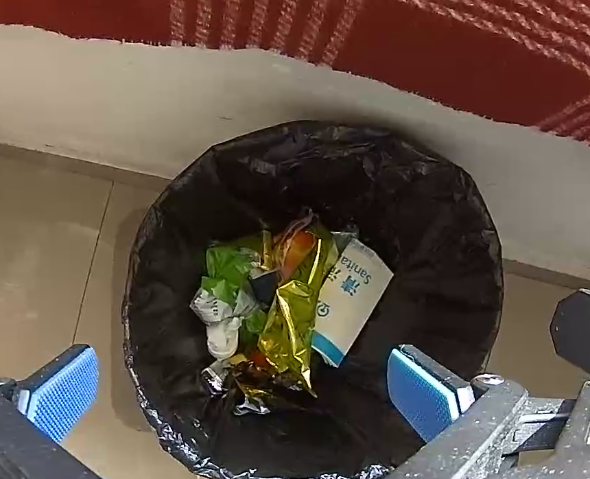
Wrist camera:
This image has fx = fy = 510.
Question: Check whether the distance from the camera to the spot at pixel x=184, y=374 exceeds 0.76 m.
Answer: no

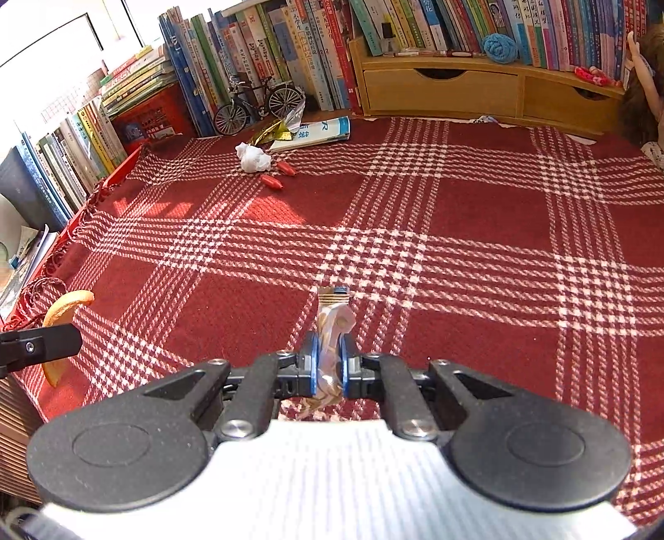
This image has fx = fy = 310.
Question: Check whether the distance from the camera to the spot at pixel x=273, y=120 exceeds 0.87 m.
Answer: no

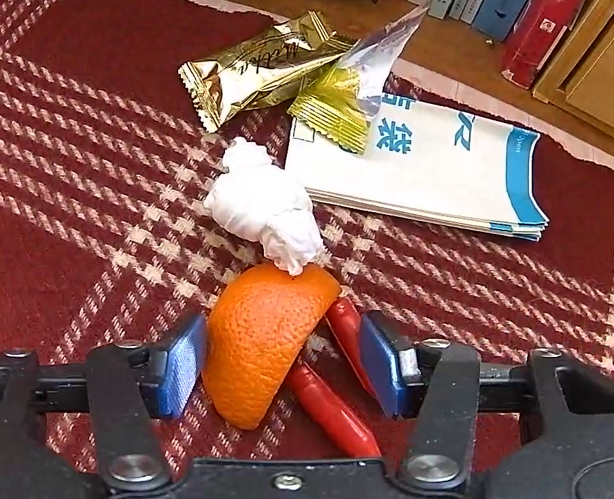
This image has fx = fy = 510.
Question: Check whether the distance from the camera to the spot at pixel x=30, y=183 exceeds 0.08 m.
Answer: yes

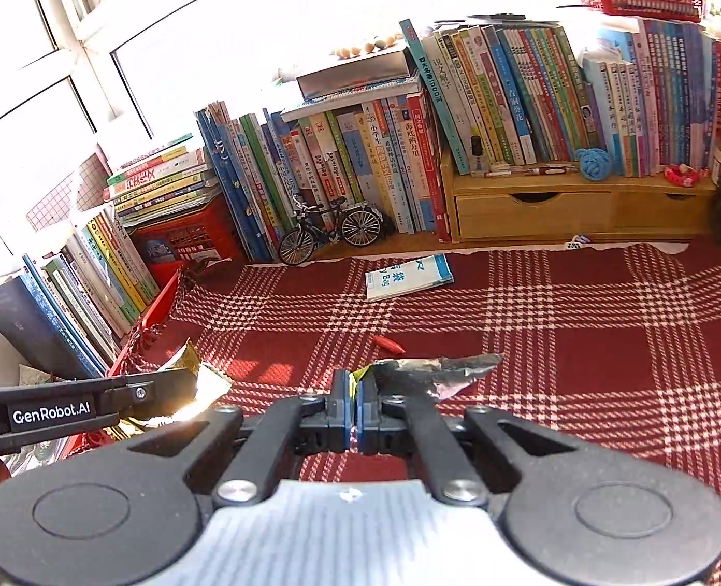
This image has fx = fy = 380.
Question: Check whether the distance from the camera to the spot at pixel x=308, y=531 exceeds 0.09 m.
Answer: no

